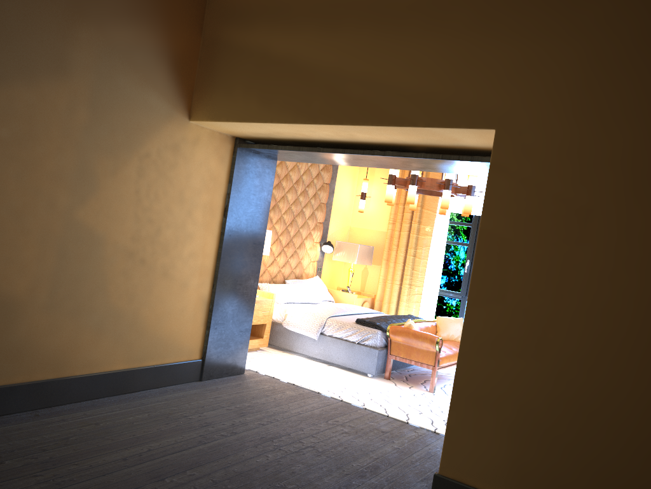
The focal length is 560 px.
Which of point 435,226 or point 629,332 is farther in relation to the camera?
point 435,226

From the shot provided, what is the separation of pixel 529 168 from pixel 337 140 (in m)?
1.68

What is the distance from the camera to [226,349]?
527 centimetres

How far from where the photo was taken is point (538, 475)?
9.76ft

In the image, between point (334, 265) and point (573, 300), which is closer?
point (573, 300)

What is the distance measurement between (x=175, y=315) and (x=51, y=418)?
1.30 m

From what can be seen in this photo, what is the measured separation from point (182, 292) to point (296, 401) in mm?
1363

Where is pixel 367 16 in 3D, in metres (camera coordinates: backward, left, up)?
(-3.70, -0.28, 1.57)

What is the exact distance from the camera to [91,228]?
12.9ft

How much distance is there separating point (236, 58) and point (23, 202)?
1.86 meters

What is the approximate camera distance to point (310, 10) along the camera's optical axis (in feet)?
13.0

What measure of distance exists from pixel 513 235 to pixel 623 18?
123cm

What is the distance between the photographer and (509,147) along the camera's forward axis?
3157 millimetres

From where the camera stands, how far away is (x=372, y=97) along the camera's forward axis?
3650mm

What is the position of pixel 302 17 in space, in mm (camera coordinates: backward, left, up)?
(-3990, 164, 1688)

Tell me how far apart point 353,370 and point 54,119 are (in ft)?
13.4

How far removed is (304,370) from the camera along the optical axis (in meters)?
6.01

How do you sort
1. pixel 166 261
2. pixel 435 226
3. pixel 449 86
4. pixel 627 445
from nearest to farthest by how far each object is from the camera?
pixel 627 445
pixel 449 86
pixel 166 261
pixel 435 226

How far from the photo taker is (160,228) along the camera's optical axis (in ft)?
14.6

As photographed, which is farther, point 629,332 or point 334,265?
point 334,265

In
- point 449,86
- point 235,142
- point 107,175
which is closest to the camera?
point 449,86

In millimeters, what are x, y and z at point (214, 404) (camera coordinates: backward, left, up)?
(-4480, 882, -1177)

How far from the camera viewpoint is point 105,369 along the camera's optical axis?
4.23m
